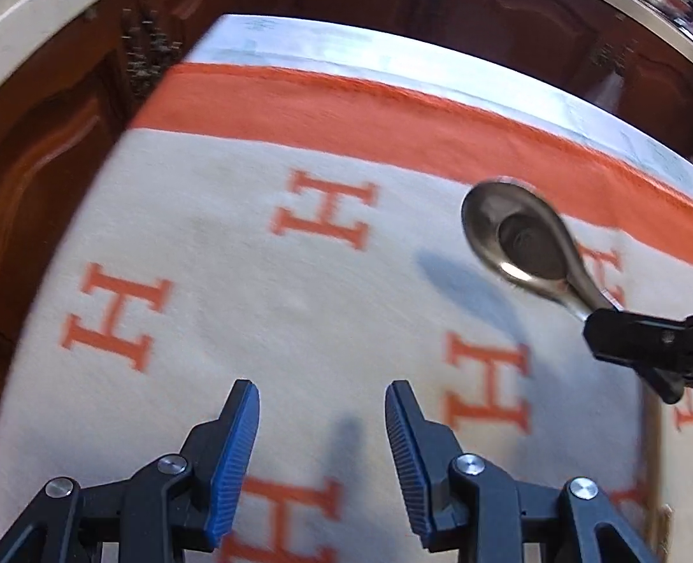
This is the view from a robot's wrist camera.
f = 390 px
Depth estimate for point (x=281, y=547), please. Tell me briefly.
0.123m, roughly.
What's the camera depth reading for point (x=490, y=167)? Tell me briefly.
About 0.235m.
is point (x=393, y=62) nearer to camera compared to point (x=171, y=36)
yes
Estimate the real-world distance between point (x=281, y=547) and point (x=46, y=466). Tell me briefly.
About 0.106m, straight-line.
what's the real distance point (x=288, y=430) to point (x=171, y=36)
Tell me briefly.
Looks like 0.444m.
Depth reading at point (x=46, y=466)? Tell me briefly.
Maybe 0.116m.
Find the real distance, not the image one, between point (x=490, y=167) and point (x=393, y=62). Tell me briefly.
approx 0.131m
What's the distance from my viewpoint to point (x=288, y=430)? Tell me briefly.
The depth is 0.145m.
